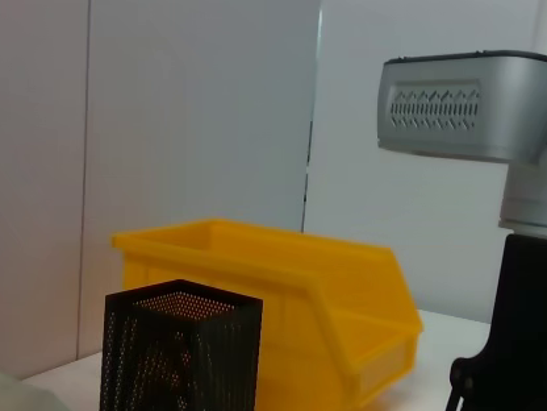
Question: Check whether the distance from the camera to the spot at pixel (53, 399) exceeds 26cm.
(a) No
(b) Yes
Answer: (b) Yes

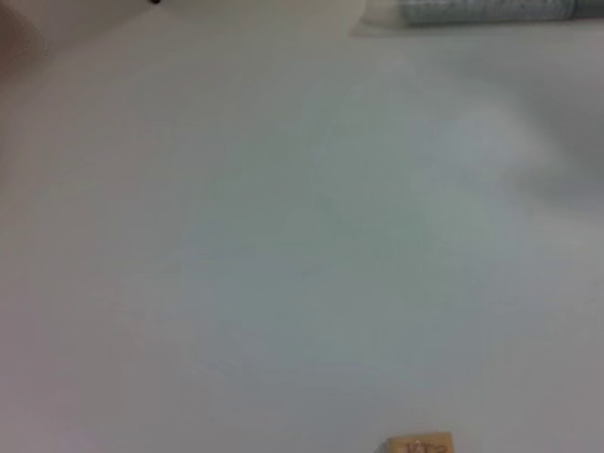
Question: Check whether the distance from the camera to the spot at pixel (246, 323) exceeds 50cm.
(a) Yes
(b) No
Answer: (b) No

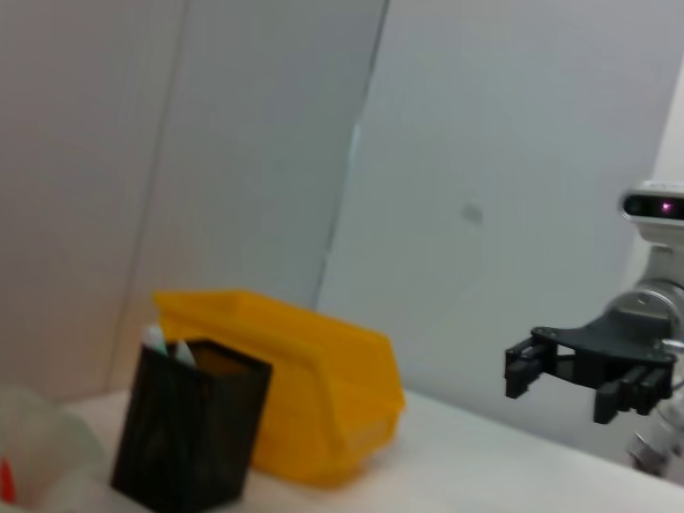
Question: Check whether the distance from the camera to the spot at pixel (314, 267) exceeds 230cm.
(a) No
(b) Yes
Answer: (a) No

